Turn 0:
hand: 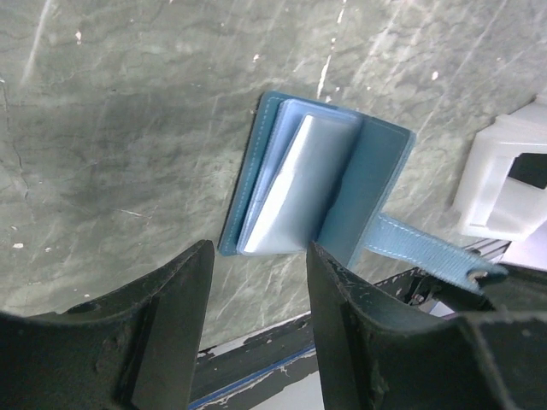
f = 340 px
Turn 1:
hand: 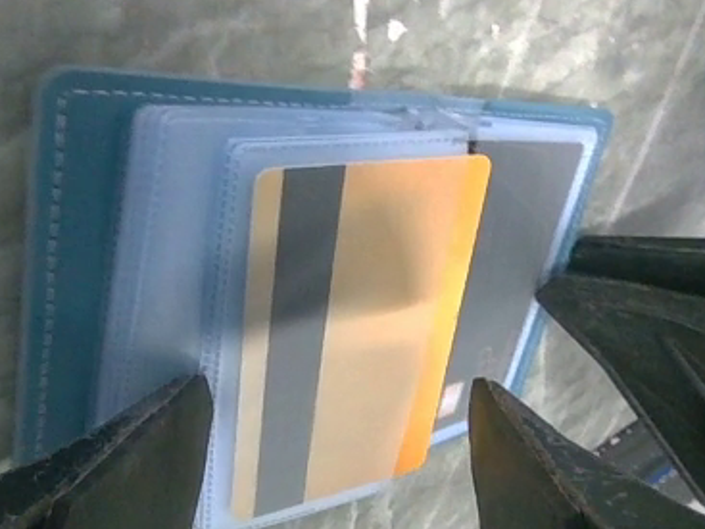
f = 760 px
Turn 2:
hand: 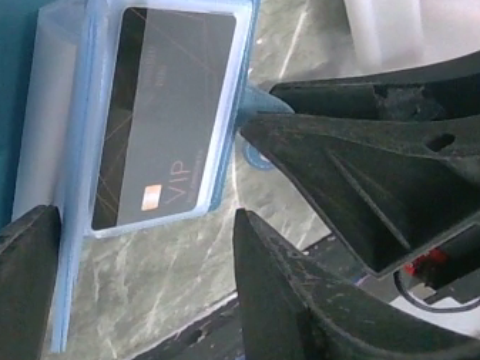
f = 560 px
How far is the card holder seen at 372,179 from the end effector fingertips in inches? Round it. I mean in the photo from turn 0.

3

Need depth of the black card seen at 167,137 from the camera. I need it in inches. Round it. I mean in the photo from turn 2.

9

